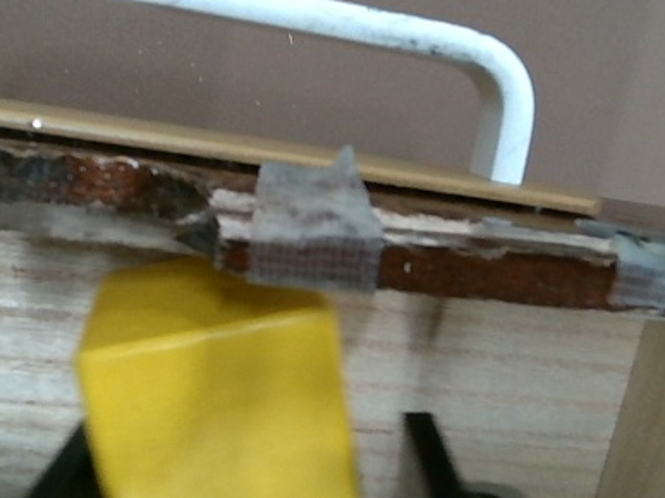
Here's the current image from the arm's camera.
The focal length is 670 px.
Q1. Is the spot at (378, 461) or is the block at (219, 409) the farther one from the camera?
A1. spot at (378, 461)

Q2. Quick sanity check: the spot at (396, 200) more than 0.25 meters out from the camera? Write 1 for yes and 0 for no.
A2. 0

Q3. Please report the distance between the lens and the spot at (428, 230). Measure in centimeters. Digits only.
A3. 10.4

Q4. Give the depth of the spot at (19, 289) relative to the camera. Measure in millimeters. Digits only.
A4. 159

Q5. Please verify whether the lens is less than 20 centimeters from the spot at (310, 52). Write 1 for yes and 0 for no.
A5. 0

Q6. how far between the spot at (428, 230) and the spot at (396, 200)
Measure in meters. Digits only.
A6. 0.016

